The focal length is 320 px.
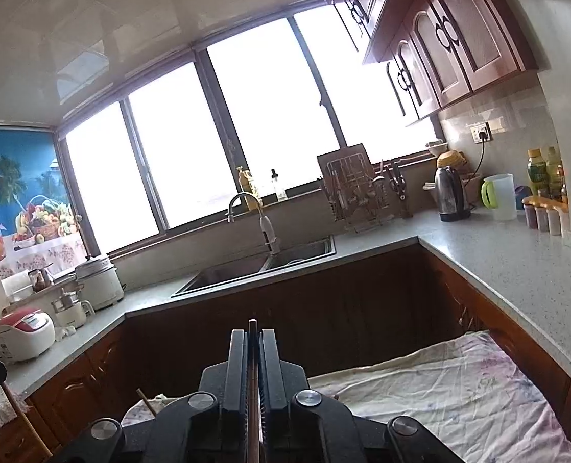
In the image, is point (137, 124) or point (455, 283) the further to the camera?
point (137, 124)

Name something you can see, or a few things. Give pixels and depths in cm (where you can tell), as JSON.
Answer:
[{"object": "wooden chopstick", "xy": [28, 423]}, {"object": "cloth", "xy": [471, 407], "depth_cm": 36.4}]

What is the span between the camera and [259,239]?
1845mm

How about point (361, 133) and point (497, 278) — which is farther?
point (361, 133)

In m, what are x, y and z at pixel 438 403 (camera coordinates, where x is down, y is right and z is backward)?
(0.266, 0.255, -0.406)

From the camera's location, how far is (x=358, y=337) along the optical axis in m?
1.280

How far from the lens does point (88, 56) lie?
143.5cm

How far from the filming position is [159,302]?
1.395 metres

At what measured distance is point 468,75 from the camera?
80.7 cm

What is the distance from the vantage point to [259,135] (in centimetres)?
195.1

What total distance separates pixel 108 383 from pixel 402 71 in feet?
6.720

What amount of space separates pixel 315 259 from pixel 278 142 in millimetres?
939

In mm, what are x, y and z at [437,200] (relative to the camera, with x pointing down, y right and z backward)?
(-147, 673, -1269)

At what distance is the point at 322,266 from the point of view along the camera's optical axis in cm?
124.6

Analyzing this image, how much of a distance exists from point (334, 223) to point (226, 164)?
2.652 feet

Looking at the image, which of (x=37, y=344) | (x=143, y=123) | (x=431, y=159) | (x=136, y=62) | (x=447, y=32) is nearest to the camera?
(x=447, y=32)

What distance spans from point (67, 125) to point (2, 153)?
2.281 feet

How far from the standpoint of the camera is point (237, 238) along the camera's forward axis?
1866 millimetres
